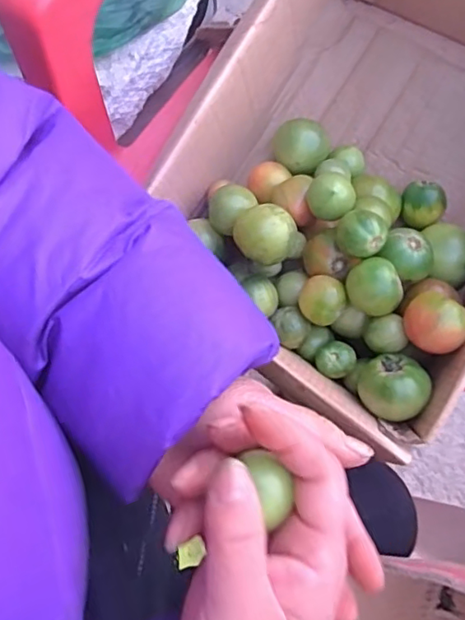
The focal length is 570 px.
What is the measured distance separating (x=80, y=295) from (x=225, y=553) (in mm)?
137

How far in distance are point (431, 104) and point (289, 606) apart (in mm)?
516

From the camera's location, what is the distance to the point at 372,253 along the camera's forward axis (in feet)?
1.551

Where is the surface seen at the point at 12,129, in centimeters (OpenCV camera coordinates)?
(-11.7, -9.6, 29.8)

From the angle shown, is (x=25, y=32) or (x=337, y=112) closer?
(x=25, y=32)

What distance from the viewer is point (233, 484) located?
0.230m

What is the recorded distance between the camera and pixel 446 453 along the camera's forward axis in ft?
3.257

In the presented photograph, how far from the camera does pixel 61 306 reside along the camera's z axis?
0.927 ft

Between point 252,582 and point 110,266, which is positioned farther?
point 110,266

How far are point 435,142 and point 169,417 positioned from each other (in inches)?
18.17

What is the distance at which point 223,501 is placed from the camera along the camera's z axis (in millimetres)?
228

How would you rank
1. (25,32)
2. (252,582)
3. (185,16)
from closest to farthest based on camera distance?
(252,582) → (25,32) → (185,16)

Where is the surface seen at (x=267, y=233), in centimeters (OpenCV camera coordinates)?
(3.0, -6.6, 48.5)

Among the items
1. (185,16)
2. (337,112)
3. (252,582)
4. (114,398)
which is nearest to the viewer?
(252,582)

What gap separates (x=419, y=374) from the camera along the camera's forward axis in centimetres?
46.2

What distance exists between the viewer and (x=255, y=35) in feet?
1.600

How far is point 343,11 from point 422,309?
366 mm

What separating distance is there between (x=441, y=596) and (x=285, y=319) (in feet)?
0.943

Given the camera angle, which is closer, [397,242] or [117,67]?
[397,242]

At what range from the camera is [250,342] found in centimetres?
27.9

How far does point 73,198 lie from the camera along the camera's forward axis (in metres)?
0.295

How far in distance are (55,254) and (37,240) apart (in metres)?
0.011

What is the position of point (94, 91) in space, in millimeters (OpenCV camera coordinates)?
(-135, -213, 541)
